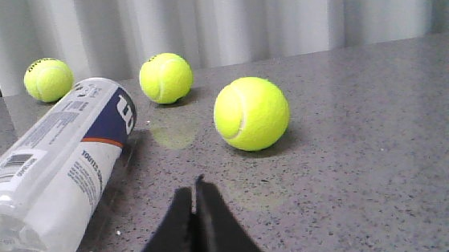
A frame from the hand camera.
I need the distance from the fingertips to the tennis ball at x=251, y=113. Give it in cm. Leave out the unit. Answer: 22.2
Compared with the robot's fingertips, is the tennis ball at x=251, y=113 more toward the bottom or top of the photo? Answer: top
